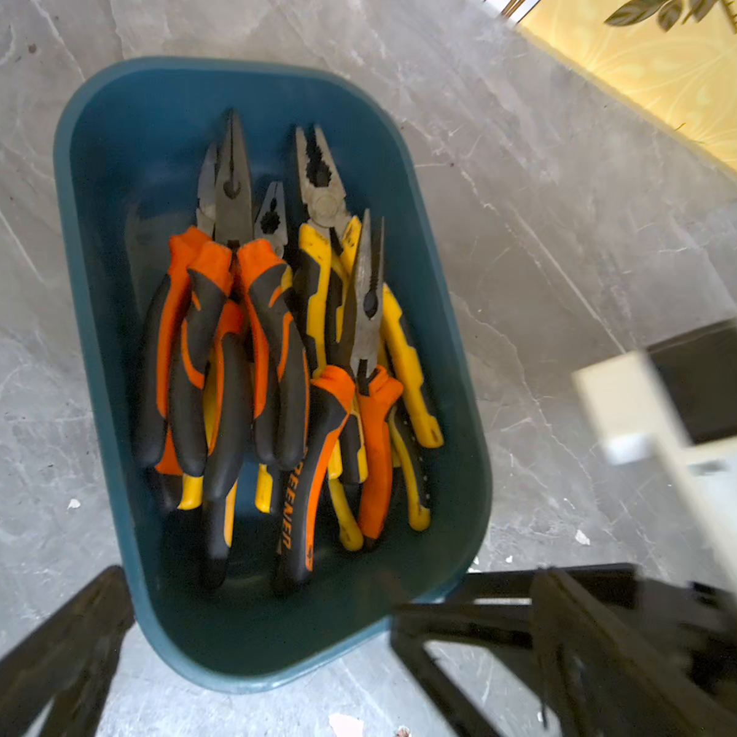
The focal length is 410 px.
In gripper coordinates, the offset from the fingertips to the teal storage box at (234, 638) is four centimetres left, eight centimetres down and four centimetres forward.
